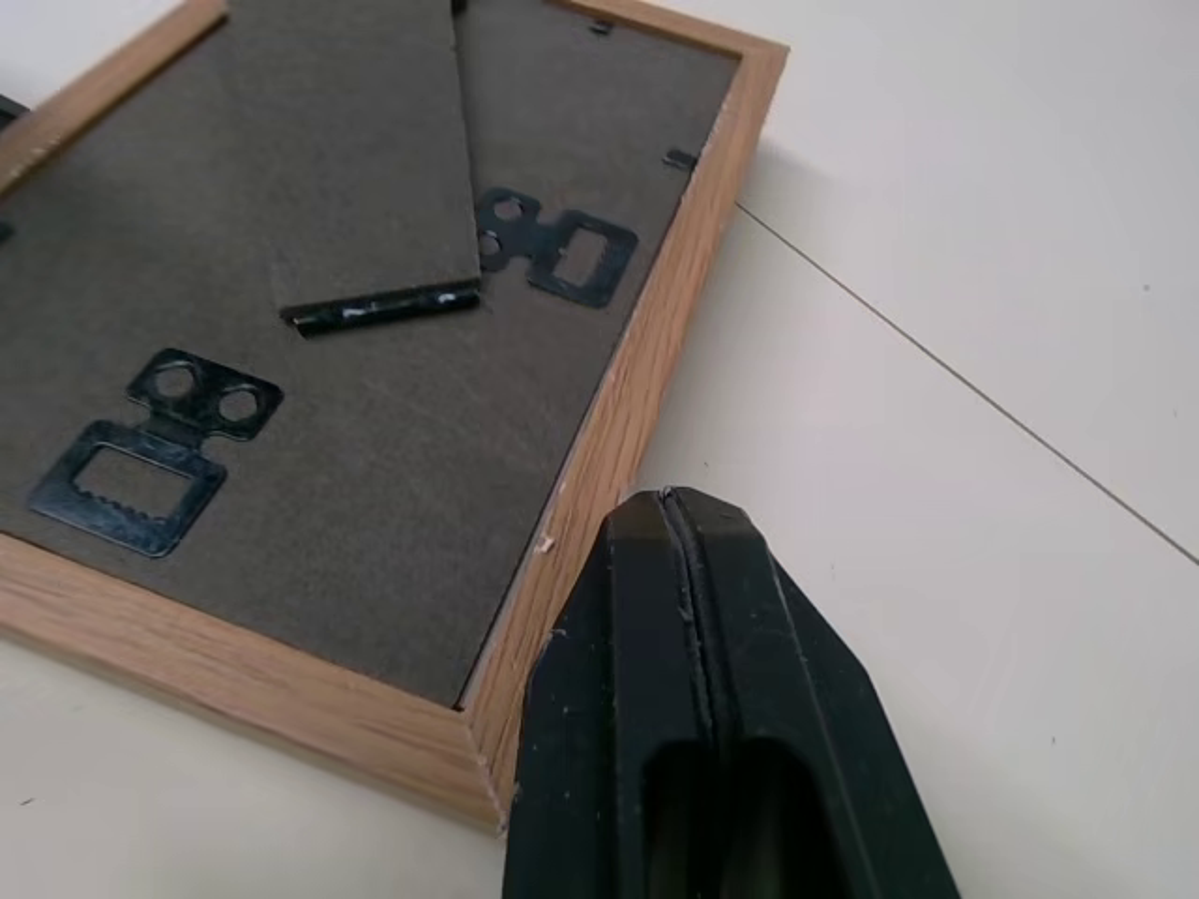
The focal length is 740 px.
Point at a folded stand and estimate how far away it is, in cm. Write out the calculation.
Location: (358, 150)
Edge pixels: (250, 170), (467, 143)
Span in the image = sqrt((467 - 250)**2 + (170 - 143)**2) = 219 px
Real span ~ 4.2 cm
Depth = focal length * real span / span in the image = 740 * 4.2 / 219 = 14.2 cm
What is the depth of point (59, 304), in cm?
12.3
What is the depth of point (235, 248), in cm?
13.2
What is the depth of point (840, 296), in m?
0.189
